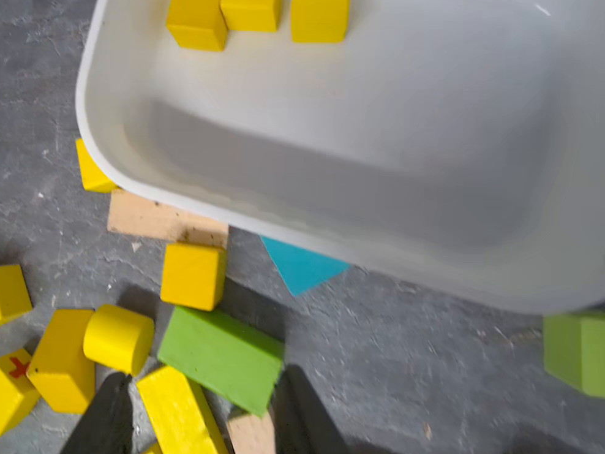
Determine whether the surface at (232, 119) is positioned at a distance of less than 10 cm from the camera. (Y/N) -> N
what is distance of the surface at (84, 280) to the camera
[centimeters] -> About 24.5 cm
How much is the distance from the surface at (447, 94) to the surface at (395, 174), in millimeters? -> About 50 mm
